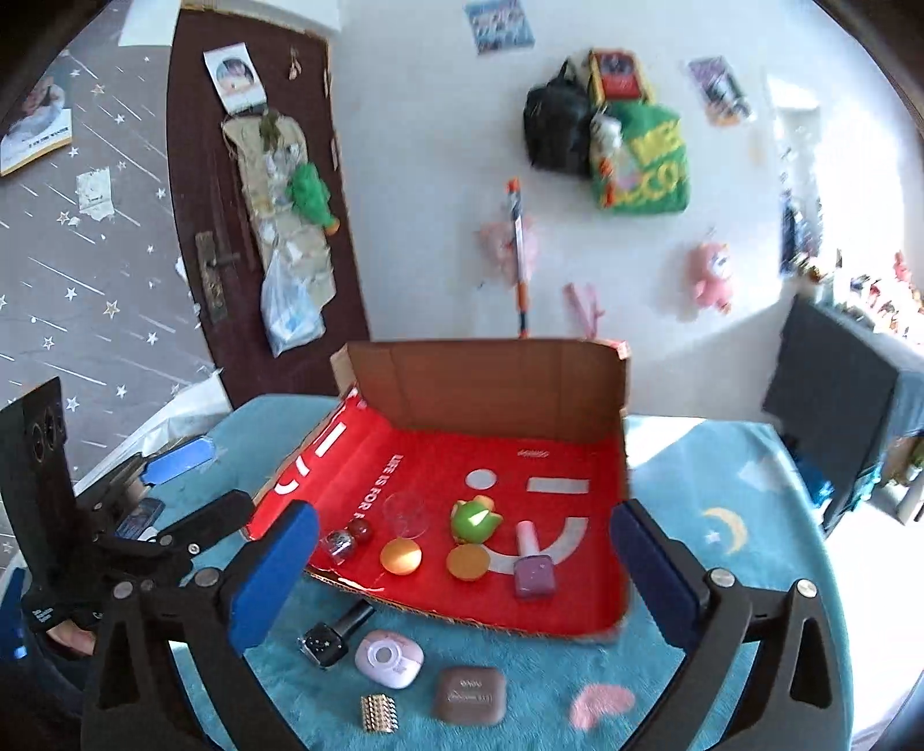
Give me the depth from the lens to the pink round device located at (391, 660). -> Around 20.7 cm.
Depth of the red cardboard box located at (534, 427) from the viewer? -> It's about 43.3 cm away.
